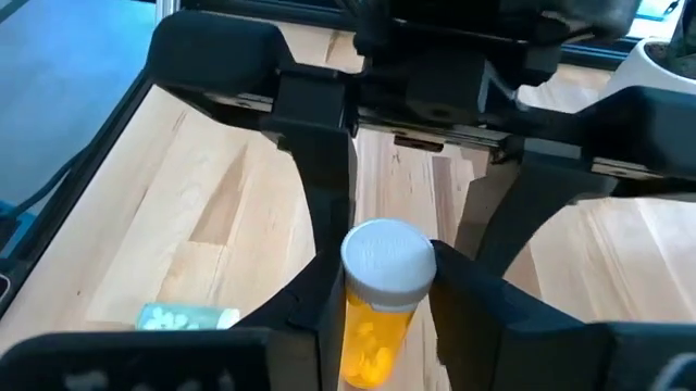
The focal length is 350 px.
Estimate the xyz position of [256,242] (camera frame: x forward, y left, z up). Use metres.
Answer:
(0.295, 0.083, -0.039)

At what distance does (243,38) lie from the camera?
99 mm

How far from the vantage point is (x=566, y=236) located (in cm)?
33.6

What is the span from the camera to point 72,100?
0.399 meters

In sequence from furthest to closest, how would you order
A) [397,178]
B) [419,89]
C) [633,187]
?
[397,178], [633,187], [419,89]

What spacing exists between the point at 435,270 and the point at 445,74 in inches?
2.41

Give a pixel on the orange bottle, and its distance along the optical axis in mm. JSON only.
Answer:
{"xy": [370, 319], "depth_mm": 97}

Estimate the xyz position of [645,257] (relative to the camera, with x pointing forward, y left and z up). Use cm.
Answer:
(33.3, -27.7, -5.9)

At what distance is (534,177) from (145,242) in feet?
0.939

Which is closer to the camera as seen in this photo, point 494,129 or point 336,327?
point 336,327

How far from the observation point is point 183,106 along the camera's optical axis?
377 millimetres

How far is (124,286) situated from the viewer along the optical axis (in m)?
0.262

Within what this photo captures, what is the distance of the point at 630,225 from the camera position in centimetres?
35.3

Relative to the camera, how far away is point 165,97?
0.383 m

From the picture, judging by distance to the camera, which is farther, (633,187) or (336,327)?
(633,187)

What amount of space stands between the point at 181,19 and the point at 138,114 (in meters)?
0.321

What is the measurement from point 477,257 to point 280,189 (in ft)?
0.767

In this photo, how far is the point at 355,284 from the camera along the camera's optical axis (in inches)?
3.55
